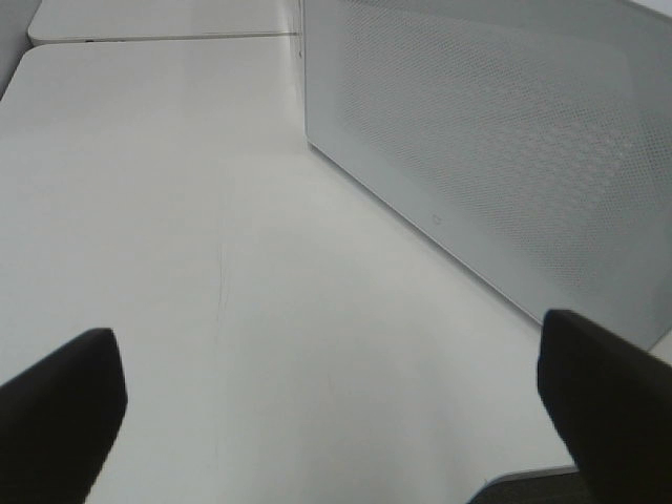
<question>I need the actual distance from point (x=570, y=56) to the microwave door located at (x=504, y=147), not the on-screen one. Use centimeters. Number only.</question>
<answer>7.8</answer>
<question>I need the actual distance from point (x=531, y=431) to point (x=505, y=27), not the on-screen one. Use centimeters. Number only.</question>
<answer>26.8</answer>
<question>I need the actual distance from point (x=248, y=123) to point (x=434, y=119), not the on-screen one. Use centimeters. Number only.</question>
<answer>26.6</answer>
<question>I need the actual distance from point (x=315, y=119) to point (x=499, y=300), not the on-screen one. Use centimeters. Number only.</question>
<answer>24.5</answer>
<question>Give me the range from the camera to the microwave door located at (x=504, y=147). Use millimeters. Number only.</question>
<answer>347</answer>
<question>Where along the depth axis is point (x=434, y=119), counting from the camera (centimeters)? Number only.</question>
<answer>38.5</answer>
